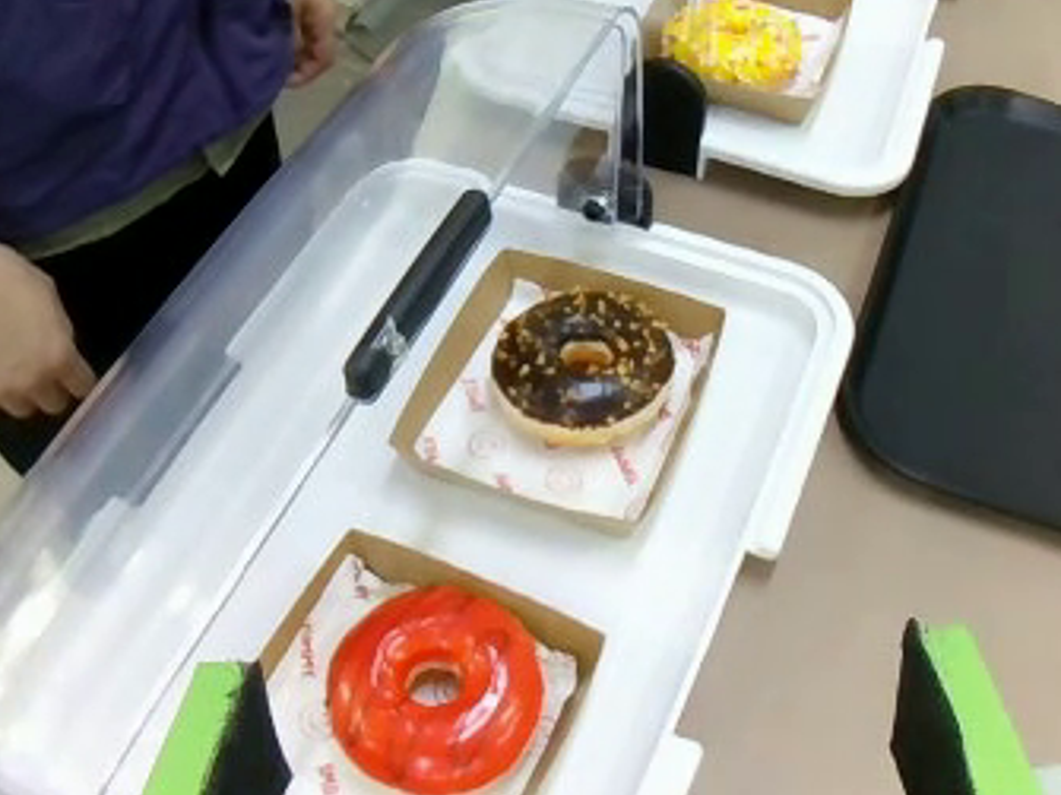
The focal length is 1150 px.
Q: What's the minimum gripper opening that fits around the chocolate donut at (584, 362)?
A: Approximately 91 mm.
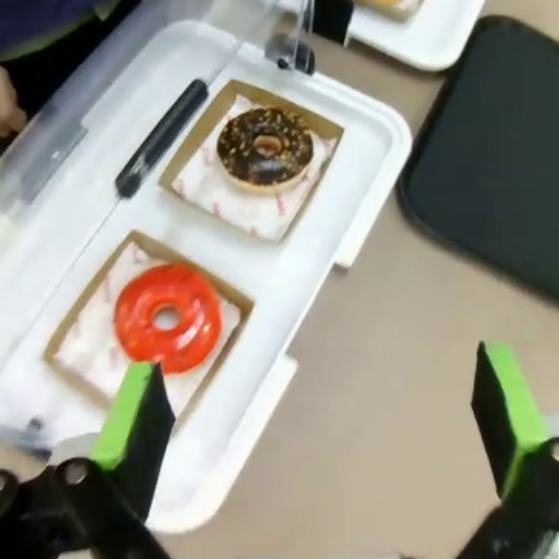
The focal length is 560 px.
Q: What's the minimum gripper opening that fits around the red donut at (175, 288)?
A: Approximately 89 mm.
